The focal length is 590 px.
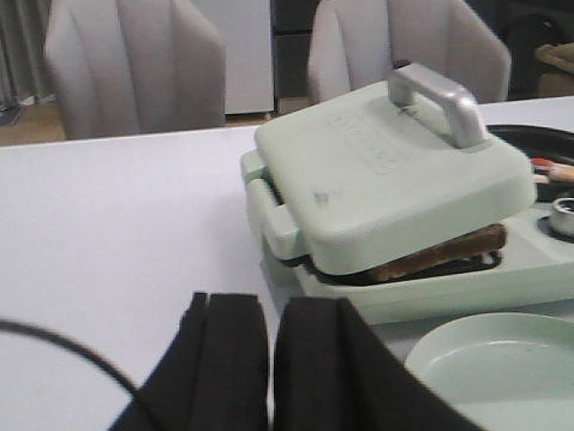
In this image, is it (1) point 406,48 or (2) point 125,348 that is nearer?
(2) point 125,348

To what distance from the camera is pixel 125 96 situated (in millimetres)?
1670

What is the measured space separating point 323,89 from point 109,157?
25.12 inches

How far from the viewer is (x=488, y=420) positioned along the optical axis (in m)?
0.367

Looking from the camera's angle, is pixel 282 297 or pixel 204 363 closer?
pixel 204 363

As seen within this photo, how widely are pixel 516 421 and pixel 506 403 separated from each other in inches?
0.58

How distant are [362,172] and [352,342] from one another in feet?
1.168

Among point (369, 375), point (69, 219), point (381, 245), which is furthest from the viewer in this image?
point (69, 219)

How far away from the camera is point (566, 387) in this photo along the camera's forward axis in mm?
392

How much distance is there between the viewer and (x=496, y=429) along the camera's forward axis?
0.361 metres

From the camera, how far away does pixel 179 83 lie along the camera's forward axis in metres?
1.692

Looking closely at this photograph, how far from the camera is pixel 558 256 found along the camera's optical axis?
0.437 meters

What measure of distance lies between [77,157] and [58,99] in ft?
2.644

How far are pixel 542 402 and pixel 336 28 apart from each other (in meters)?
1.123

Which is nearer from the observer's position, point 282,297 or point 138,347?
point 138,347

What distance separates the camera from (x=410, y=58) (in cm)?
142.1

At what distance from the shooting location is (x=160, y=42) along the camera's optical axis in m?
1.658

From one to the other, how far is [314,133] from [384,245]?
0.563 feet

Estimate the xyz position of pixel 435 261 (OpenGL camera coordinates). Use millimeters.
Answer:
(104, -32, -417)

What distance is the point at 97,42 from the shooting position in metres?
1.594

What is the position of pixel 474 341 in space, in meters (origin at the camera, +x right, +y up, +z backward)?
(0.133, -0.089, -0.425)

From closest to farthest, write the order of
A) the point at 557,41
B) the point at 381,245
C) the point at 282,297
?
1. the point at 381,245
2. the point at 282,297
3. the point at 557,41

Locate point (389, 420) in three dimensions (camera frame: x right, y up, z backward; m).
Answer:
(0.013, -0.025, -0.074)
